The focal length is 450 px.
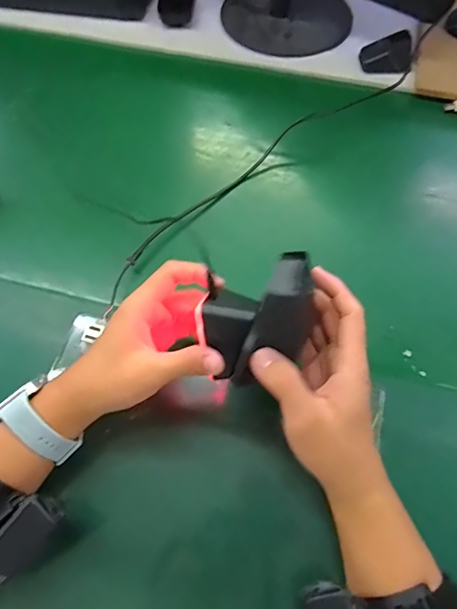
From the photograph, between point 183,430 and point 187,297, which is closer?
point 187,297

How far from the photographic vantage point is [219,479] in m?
0.412

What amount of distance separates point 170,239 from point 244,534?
302mm

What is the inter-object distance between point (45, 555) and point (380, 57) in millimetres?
674

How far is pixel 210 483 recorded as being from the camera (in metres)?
0.412

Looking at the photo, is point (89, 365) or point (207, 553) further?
point (207, 553)

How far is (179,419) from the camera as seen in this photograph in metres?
0.428

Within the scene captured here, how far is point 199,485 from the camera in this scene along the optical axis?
1.354 ft

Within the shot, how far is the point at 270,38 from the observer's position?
61.8cm

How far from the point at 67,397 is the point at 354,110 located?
49.3 cm

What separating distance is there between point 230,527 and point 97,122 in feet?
1.749

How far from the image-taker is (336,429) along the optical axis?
0.302m

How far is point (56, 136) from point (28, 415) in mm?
454

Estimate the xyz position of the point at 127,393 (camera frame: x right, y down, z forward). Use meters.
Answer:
(-0.076, 0.067, 0.342)

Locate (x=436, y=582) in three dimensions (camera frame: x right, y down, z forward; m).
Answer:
(0.136, 0.181, 0.293)

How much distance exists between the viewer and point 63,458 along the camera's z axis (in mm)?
361

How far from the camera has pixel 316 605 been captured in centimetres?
29.0

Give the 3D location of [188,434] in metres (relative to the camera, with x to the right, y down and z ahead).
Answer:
(-0.037, 0.123, 0.426)

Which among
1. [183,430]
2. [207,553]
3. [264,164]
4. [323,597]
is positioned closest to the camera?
[323,597]

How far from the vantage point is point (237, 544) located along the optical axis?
38.3cm

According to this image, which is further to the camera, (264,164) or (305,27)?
(305,27)

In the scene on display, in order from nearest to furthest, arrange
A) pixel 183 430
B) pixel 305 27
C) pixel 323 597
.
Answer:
1. pixel 323 597
2. pixel 183 430
3. pixel 305 27

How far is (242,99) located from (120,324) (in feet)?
1.328
